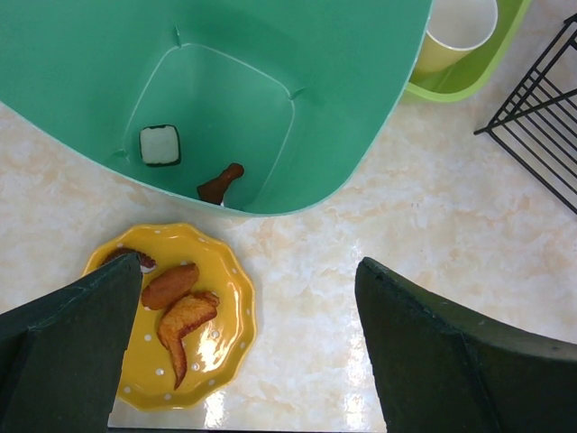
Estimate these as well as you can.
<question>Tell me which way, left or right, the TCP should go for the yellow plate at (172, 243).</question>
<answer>left</answer>
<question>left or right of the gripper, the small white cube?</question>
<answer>left</answer>
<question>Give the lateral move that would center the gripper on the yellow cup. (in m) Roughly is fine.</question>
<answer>right 0.21 m</answer>
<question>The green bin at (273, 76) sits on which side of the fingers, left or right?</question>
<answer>right</answer>
